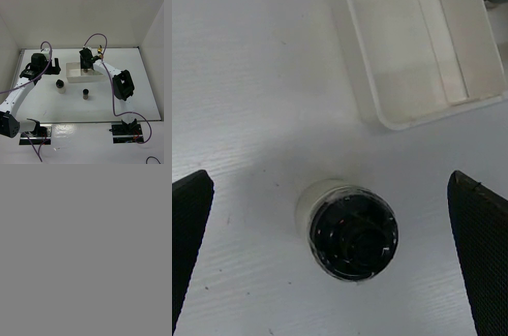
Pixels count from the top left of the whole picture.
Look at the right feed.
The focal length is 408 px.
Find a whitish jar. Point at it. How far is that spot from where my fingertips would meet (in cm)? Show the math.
Where the fingertips would meet: pixel (327, 176), depth: about 14.9 cm
Whitish jar: pixel (349, 231), depth: about 24.3 cm
Forward = object depth - fingertip depth = 24.3 - 14.9 = 9.4 cm
Right of the fingertips: about 0.9 cm
Down from the fingertips: about 4.4 cm
Straight-line distance = sqrt(forward^2 + right^2 + down^2) = sqrt(9.4^2 + 0.9^2 + 4.4^2) = 10.4 cm
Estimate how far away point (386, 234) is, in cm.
25.2
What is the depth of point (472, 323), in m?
0.377
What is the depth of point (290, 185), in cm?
35.7
